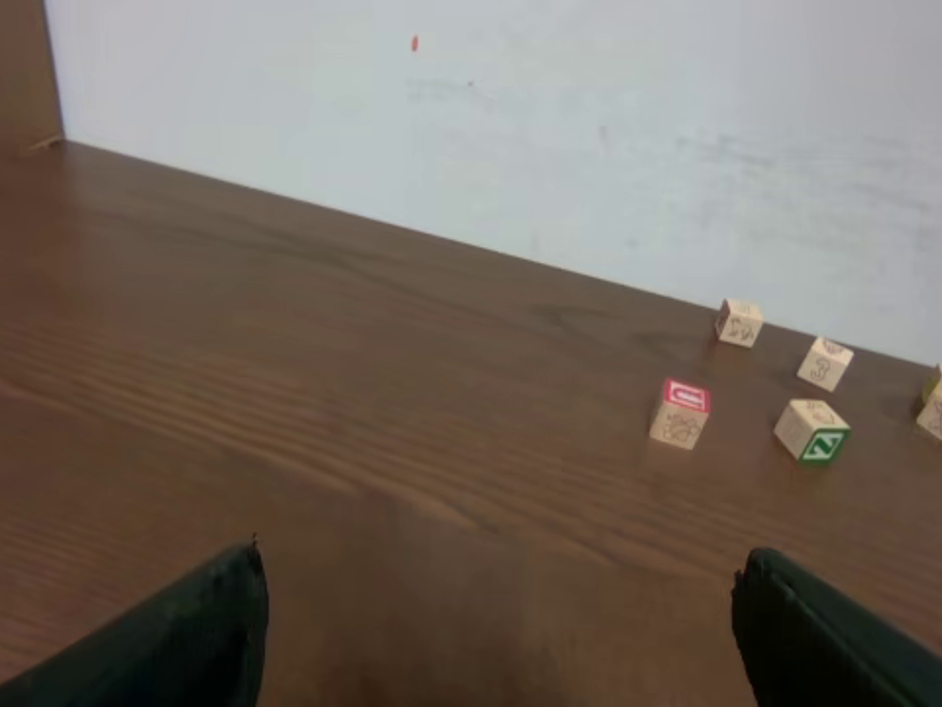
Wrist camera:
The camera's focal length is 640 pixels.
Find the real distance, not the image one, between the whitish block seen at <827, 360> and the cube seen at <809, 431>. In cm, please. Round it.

11

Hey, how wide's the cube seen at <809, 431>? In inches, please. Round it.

2

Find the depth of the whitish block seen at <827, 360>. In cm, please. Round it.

51

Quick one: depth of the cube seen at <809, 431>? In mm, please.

420

